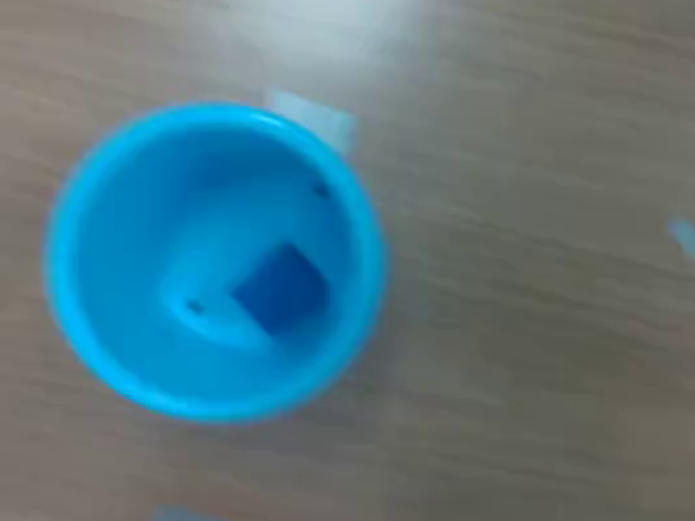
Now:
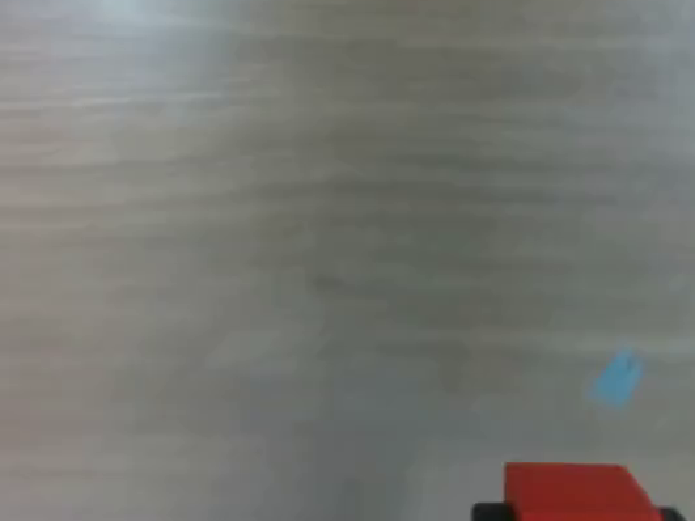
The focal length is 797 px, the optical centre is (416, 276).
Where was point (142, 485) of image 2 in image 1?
out of view
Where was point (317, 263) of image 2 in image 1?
out of view
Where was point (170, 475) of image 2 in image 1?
out of view
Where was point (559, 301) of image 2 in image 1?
out of view
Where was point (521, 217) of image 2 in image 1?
out of view
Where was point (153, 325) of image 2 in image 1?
out of view
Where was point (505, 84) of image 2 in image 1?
out of view
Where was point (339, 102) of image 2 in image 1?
out of view
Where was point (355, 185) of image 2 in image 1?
out of view
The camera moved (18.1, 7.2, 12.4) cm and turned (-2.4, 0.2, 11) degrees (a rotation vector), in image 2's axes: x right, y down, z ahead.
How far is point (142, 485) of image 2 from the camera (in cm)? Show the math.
In image 1: out of view, so can't triangulate
Depth by eye ≈ 22.8 cm
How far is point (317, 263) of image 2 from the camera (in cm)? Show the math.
In image 1: out of view, so can't triangulate
Depth by eye ≈ 21.6 cm
